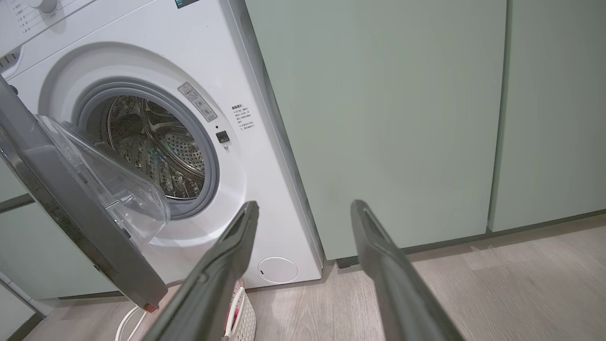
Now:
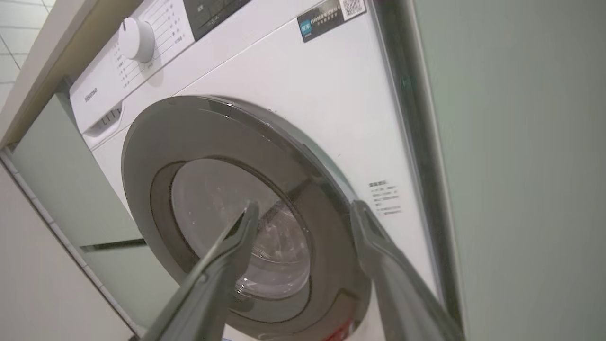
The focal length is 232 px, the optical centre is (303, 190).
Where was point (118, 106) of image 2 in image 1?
[15, 50]
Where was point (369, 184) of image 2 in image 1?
[231, 107]
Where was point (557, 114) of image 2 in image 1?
[321, 62]
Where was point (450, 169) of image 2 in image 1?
[277, 97]
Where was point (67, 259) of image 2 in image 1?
out of view
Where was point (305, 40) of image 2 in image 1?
[178, 6]
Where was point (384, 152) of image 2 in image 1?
[237, 84]
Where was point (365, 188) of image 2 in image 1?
[229, 110]
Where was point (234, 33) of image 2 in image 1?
out of view
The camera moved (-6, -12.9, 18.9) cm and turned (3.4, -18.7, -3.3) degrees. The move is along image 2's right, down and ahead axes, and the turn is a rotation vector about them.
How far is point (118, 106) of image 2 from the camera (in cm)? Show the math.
In image 1: (15, 50)
Lens distortion: too large to triangulate
Depth ≈ 41.4 cm
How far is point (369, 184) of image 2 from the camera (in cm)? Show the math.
In image 1: (231, 107)
Lens distortion: small
Without the rotation = (231, 107) rotated by (-3.4, 18.7, 3.3) degrees = (314, 124)
Disparity in y = 124 − 184 = -60 px
Pixels from centre = 124 − 190 = -66 px
Depth = (focal length × move down − pixels from centre × move ahead) ÷ disparity = (232 × (-12.9) − (-66) × 18.9) ÷ (-60) = (-2992.8 − (-1247.4)) ÷ (-60) = -1745.4 ÷ (-60) = 29.1 cm
